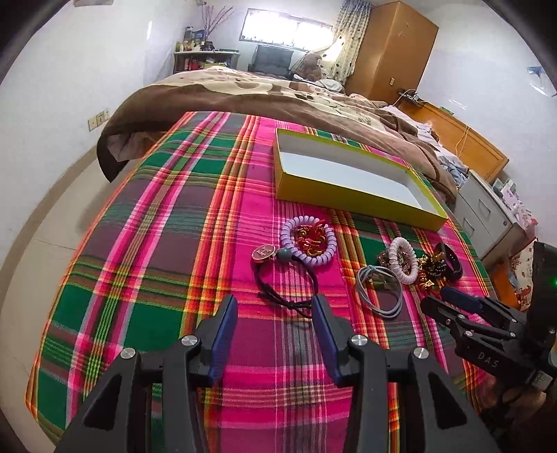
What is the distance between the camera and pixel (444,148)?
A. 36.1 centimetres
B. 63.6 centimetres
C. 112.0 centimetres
C.
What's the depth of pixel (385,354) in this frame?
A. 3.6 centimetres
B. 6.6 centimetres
B.
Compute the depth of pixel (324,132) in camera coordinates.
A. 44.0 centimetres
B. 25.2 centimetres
A.
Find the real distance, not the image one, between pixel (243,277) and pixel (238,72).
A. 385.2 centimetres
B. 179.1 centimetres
B.
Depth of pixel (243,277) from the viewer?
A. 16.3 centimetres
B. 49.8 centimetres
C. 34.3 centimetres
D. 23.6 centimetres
A.
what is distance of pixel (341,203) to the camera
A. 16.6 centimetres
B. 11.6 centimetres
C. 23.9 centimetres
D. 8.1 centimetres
C.
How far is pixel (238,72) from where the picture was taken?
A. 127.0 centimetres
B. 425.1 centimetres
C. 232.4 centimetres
A.
